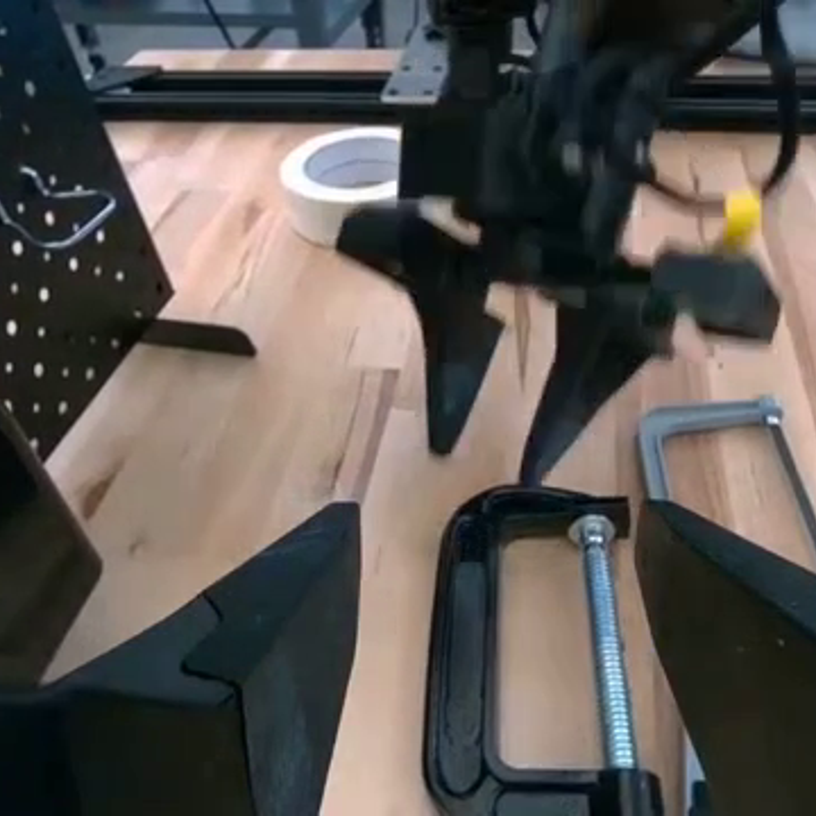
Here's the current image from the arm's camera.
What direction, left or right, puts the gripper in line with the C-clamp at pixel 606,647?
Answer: Easy: right.
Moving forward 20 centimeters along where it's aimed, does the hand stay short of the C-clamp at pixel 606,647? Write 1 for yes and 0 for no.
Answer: 0
